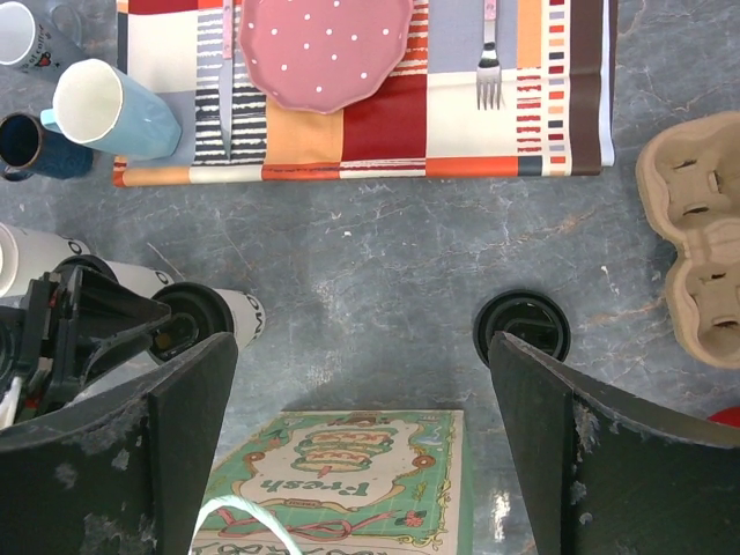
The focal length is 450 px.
I need the actual distance from the carrier near (x=705, y=243) to point (x=643, y=411), not the on-screen one. Answer in cm. Tell me briefly. They're about 39 cm apart.
How much distance separates the camera from point (x=51, y=391)? Answer in cm. Tell me briefly. Close to 27 cm.
am i right that the loose lid near (x=523, y=325) is further from camera than point (x=206, y=343) yes
In this picture, how far from the camera is point (x=679, y=304)? Answer in cm. Tell me briefly. The depth is 38 cm.
Give the depth of the carrier near (x=705, y=243) relative to the camera. Answer in cm. Tell me briefly. About 38 cm.
Quick one: depth of point (x=346, y=370)? Answer in cm. Tell me briefly. About 51 cm.
So how far away from us is point (x=643, y=411) in this picture? Answer in cm. Tell me briefly. Looks like 8 cm.
What's the range from the camera to point (x=50, y=79)? Answer in cm. Tell me briefly. The depth is 54 cm.
